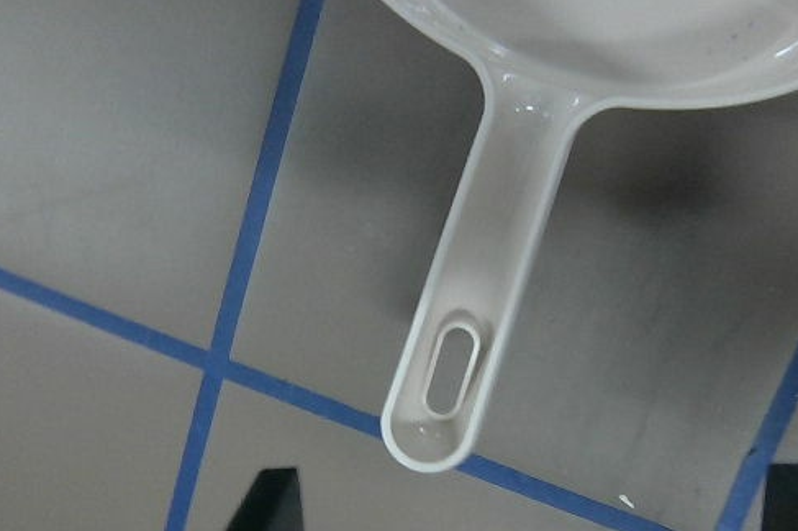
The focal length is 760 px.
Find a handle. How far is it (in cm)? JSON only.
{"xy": [515, 167], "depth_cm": 30.1}
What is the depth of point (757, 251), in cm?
30.4
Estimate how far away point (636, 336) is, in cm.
31.5
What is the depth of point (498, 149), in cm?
30.0
